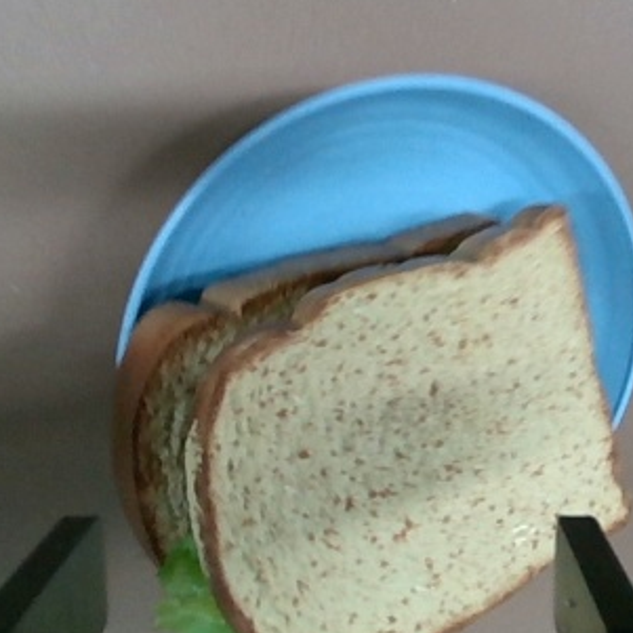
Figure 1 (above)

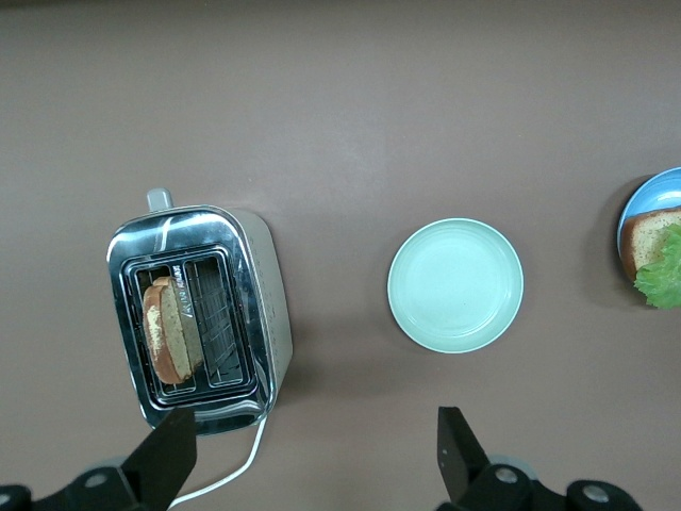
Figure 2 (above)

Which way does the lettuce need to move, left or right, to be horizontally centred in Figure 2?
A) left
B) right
A) left
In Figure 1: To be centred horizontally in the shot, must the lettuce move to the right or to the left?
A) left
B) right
B) right
